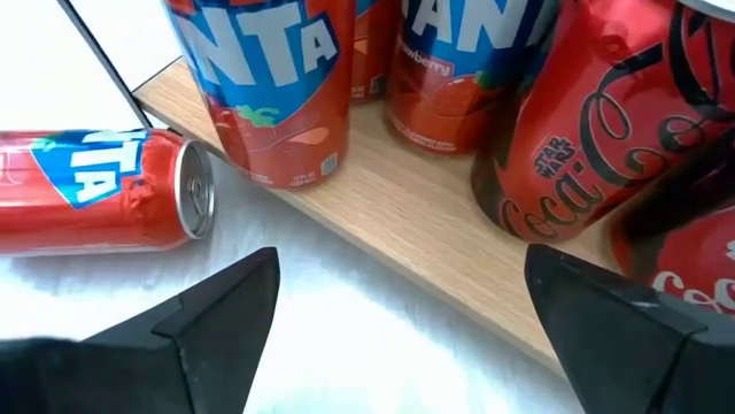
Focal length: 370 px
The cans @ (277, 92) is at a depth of 13 centimeters.
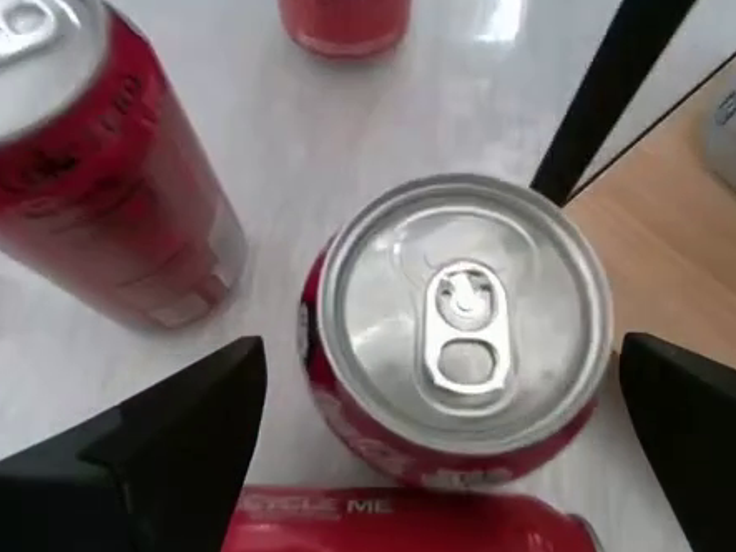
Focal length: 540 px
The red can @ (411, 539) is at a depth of 14 centimeters.
